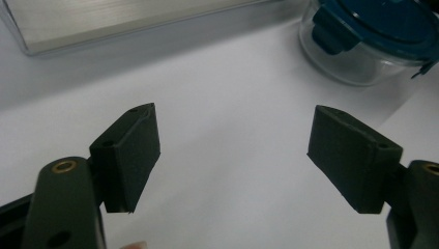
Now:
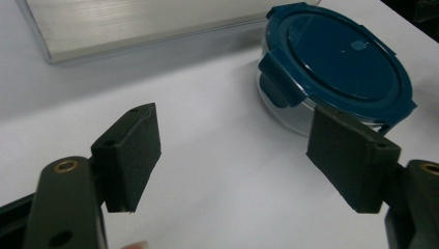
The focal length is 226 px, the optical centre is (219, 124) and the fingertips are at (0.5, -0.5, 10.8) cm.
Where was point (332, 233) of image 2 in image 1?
[338, 227]
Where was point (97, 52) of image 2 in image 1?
[79, 41]
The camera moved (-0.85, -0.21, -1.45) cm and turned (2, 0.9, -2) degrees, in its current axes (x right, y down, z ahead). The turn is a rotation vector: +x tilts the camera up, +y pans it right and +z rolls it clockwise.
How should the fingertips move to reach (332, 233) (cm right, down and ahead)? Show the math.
In image 1: (338, 227)
Lens distortion: small
With the camera's turn undone = (338, 227) rotated by (-2, -0.9, 2) degrees = (332, 240)
Disparity in y = 240 - 233 = 7 px, too small to triangulate
Depth ≈ 18.9 cm
Right of the camera ≈ 9.6 cm
Down from the camera ≈ 9.2 cm
From the fingertips = (right, down, depth) - fingertips = (9.6, 9.2, 18.9) - (0.5, -0.5, 10.8) = (9.1, 9.7, 8.1) cm
Between the fingers? no
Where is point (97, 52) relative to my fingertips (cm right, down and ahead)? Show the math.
In image 1: (79, 41)
Lens distortion: small
With the camera's turn undone = (79, 41) rotated by (-2, -0.9, 2) degrees = (79, 44)
Disparity in x = 79 - 97 = -18 px
Pixels from centre = 79 - 219 = -140 px
Depth = (focal length × move right - pixels from centre × move ahead) / disparity = (226 × (-0.85) - (-140) × (-1.45)) / (-18) = (-192.1 - 203) / (-18) = -395.1 / (-18) = 22.0 cm
Right of the camera = (x - centre x) × depth / focal length = (97 - 219) × 22.0 / 226 = -11.9 cm
Down from the camera = (y - centre y) × depth / focal length = (52 - 124) × 22.0 / 226 = -7.0 cm
From the fingertips = (right, down, depth) - fingertips = (-11.9, -7.0, 22.0) - (0.5, -0.5, 10.8) = (-12.4, -6.5, 11.2) cm
Between the fingers? no
